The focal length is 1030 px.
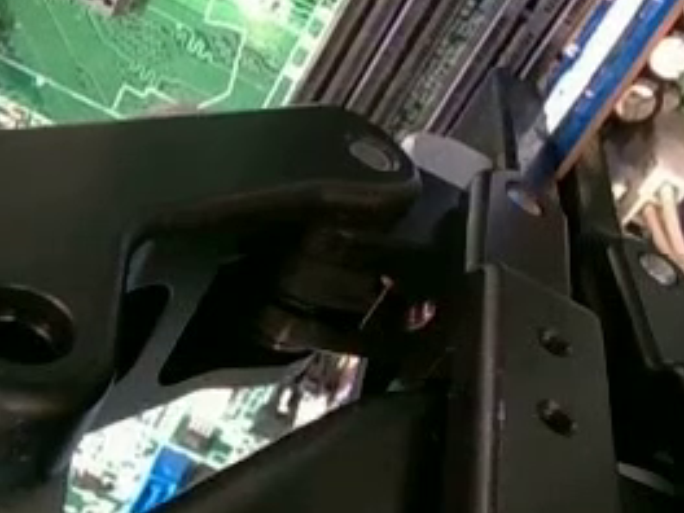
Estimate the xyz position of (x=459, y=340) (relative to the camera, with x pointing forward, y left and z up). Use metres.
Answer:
(0.093, -0.011, -0.008)

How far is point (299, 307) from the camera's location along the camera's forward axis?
11.0cm

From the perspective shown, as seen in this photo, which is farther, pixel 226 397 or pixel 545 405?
pixel 226 397

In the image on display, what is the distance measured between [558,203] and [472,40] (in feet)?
0.138

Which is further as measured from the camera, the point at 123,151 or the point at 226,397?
the point at 226,397

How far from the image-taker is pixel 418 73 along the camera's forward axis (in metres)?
0.159

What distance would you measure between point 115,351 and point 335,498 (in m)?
0.019

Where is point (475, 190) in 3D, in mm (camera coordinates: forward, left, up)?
(119, -16, 8)

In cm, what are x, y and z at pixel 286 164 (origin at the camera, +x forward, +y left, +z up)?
(10.4, 0.5, 0.9)

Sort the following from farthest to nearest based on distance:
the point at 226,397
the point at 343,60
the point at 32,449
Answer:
the point at 226,397
the point at 343,60
the point at 32,449

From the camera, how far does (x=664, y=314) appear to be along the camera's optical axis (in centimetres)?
11.3

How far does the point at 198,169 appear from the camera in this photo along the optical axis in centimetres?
9.6

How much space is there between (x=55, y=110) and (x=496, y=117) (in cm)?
8.2

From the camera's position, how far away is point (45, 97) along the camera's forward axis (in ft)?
0.591

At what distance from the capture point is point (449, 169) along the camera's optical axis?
0.126m

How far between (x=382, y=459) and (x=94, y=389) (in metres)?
0.022

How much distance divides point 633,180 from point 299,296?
0.211ft

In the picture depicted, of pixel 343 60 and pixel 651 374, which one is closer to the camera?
pixel 651 374

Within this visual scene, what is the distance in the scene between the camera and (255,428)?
21.8cm

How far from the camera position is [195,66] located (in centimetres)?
17.1

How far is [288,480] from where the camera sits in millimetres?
75

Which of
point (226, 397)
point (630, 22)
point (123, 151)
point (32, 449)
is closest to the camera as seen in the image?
point (32, 449)

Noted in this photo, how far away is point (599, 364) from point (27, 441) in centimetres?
4.9
